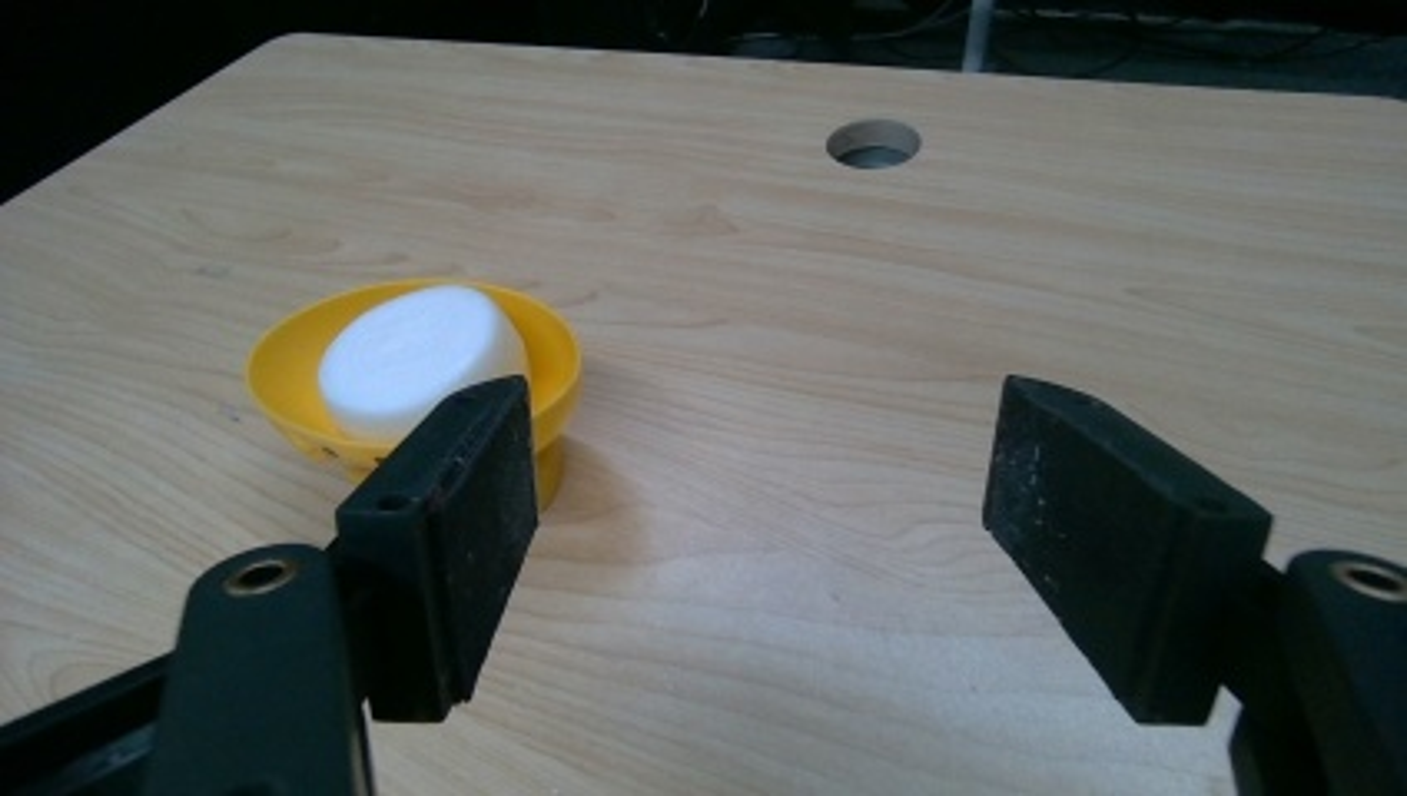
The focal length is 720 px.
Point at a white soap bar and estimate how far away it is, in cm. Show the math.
Location: (433, 339)
Opposite edges: (326, 406), (499, 313)
Size in the image = sqrt((499 - 326)**2 + (406 - 313)**2) = 196 px
Real size ~ 6.1 cm
Distance from the camera = focal length * real size / size in the image = 720 * 6.1 / 196 = 22.4 cm
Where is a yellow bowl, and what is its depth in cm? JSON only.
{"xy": [287, 356], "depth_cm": 26.3}
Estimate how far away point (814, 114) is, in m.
0.417
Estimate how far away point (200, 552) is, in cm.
27.2
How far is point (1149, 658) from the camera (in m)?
0.071
